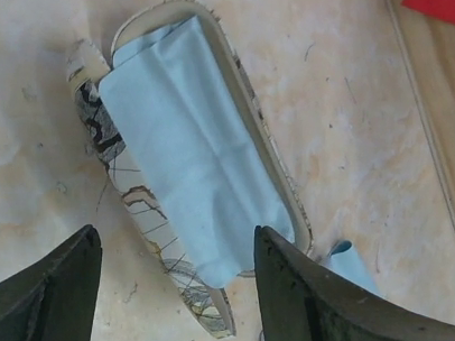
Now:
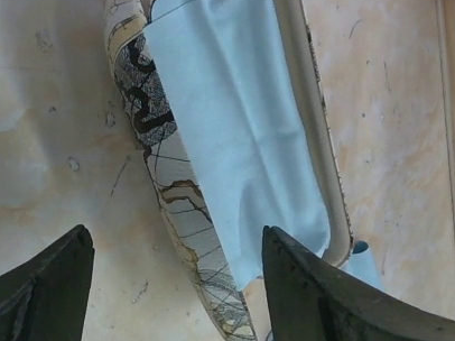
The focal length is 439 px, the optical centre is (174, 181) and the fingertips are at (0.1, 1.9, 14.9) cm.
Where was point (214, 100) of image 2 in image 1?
[176, 125]
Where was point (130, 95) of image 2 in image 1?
[87, 125]
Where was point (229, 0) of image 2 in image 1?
[172, 45]
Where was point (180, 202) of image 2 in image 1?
[138, 204]
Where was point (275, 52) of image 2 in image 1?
[215, 81]
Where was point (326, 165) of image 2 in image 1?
[276, 168]
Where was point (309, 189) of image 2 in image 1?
[267, 190]
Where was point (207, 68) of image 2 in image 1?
[167, 101]
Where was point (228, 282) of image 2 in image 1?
[189, 268]
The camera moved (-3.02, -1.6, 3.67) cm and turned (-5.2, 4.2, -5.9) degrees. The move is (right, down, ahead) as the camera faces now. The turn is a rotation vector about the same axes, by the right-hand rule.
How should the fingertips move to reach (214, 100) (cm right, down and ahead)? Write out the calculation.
Same point in image 1: (176, 125)
Lens distortion: small
Without the rotation = (176, 125) rotated by (5.2, -4.2, 5.9) degrees = (152, 83)
Disparity in x = 152 − 214 = -62 px
Pixels from centre = 152 − 174 = -22 px
Depth = (focal length × move right − pixels from centre × move ahead) ÷ disparity = (439 × (-3.02) − (-22) × 3.67) ÷ (-62) = (-1325.78 − (-80.74)) ÷ (-62) = -1245.04 ÷ (-62) = 20.1 cm
Right of the camera = (x − centre x) × depth ÷ focal length = (214 − 174) × 20.1 ÷ 439 = 1.8 cm
Down from the camera = (y − centre y) × depth ÷ focal length = (100 − 181) × 20.1 ÷ 439 = -3.7 cm
Offset = (right, down, depth) − fingertips = (1.8, -3.7, 20.1) − (0.1, 1.9, 14.9) = (1.7, -5.6, 5.2) cm
Between the fingers? no
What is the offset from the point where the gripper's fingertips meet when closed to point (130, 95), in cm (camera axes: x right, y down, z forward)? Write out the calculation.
Same point in image 1: (87, 125)
Lens distortion: small
Without the rotation = (87, 125) rotated by (5.2, -4.2, 5.9) degrees = (60, 72)
Disparity in x = 60 − 130 = -70 px
Pixels from centre = 60 − 174 = -114 px
Depth = (focal length × move right − pixels from centre × move ahead) ÷ disparity = (439 × (-3.02) − (-114) × 3.67) ÷ (-70) = (-1325.78 − (-418.38)) ÷ (-70) = -907.4 ÷ (-70) = 13.0 cm
Right of the camera = (x − centre x) × depth ÷ focal length = (130 − 174) × 13.0 ÷ 439 = -1.3 cm
Down from the camera = (y − centre y) × depth ÷ focal length = (95 − 181) × 13.0 ÷ 439 = -2.5 cm
Offset = (right, down, depth) − fingertips = (-1.3, -2.5, 13.0) − (0.1, 1.9, 14.9) = (-1.4, -4.4, -1.9) cm
Between the fingers? no
